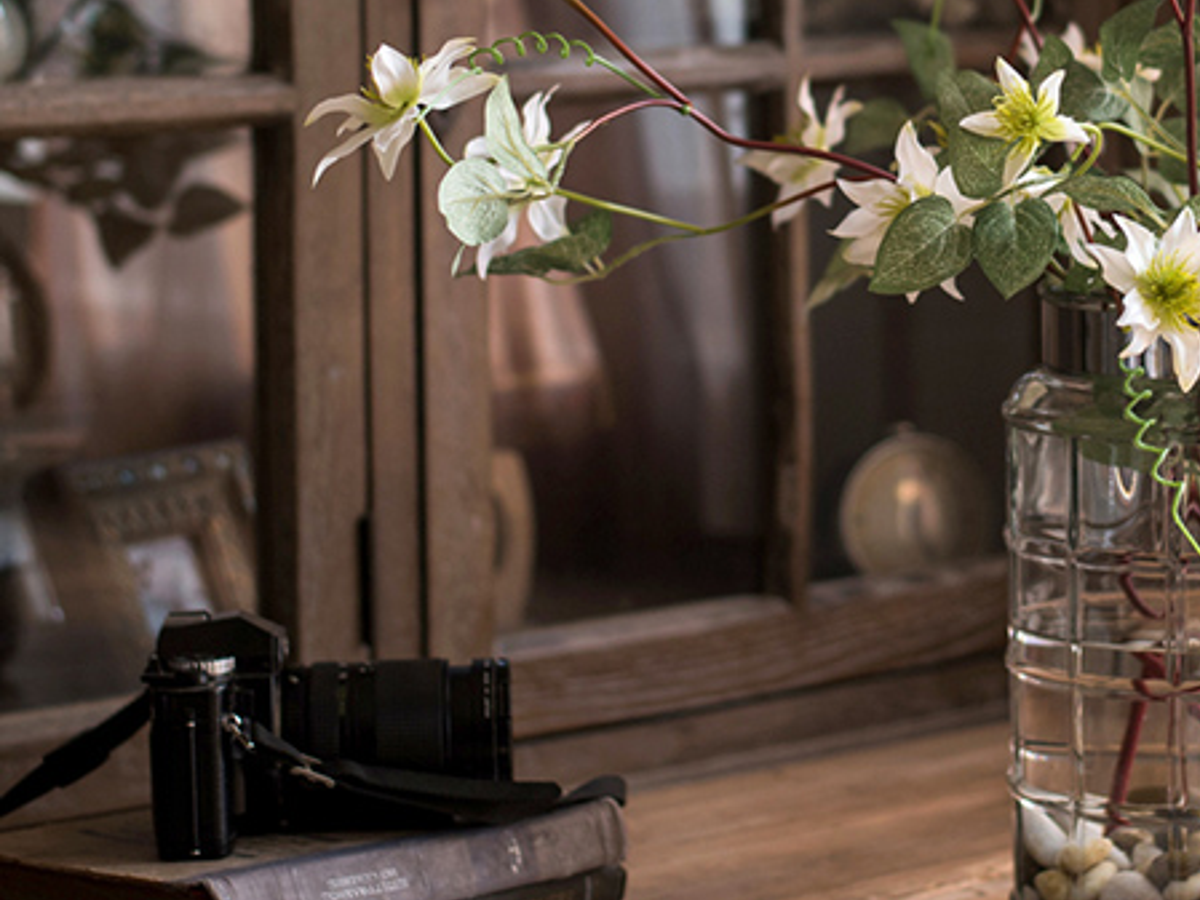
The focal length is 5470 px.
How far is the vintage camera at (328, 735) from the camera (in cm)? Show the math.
Edges: (150, 740), (510, 700)
Real size ≈ 13.0 cm
Size in pixels = √((510 − 150)² + (740 − 700)²) = 362 px
Depth = focal length × real size ÷ size in pixels = 5470 × 13.0 ÷ 362 = 196.4 cm
